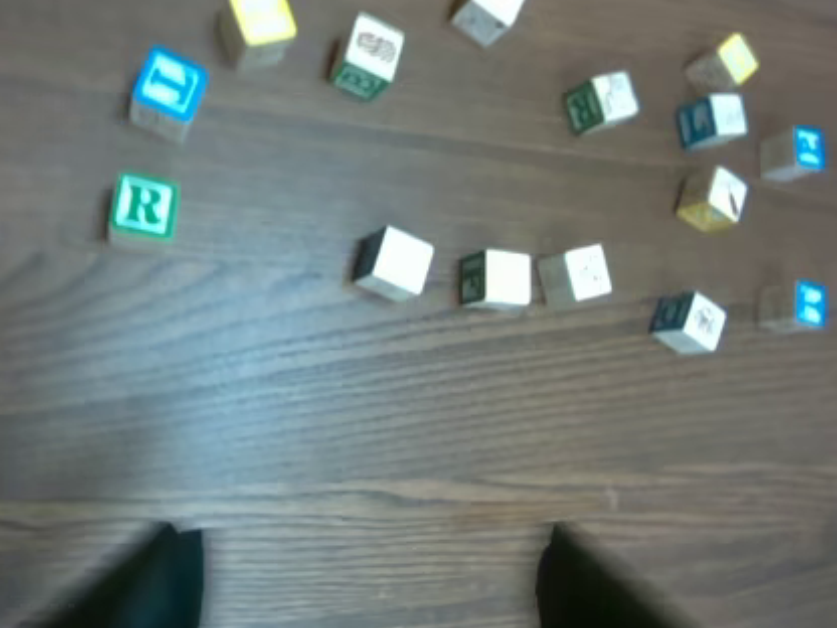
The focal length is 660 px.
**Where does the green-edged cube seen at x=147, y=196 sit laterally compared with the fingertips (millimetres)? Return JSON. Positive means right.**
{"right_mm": -95}

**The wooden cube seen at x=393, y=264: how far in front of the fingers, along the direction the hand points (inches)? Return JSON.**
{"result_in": 10.6}

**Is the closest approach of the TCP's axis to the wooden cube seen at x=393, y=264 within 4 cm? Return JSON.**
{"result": false}

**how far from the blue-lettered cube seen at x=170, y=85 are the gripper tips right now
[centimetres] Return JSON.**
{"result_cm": 29.1}

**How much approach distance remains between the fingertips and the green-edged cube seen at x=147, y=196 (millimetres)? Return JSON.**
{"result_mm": 242}

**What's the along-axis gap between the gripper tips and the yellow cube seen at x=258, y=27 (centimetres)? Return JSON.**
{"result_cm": 31.0}

